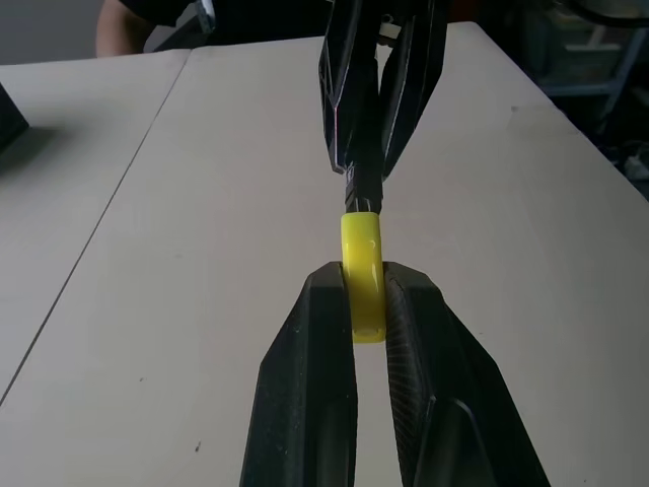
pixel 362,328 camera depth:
9.0 centimeters
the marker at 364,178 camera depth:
11.1 centimeters
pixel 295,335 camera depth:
7.1 centimeters
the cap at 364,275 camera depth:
9.3 centimeters
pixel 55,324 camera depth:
22.0 centimeters
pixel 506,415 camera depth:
6.0 centimeters
